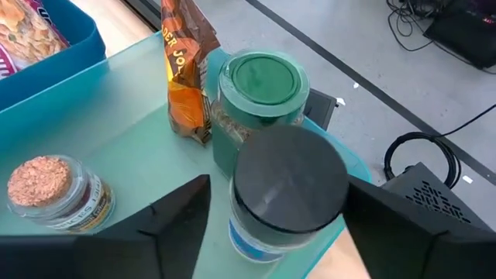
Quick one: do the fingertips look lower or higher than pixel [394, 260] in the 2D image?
Higher
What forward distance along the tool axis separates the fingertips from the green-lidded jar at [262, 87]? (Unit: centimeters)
2.2 cm
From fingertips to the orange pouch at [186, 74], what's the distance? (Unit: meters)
0.076 m
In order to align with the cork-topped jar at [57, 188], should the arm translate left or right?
Left
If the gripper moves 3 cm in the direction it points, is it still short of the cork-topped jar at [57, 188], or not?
No
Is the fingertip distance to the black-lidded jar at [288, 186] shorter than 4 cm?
Yes
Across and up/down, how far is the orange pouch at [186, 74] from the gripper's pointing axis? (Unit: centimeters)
4.5 cm to the left, then 4.2 cm up
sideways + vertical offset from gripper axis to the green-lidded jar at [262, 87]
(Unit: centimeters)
0.5 cm to the left, then 3.8 cm up
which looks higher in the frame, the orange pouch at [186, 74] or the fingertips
The orange pouch at [186, 74]
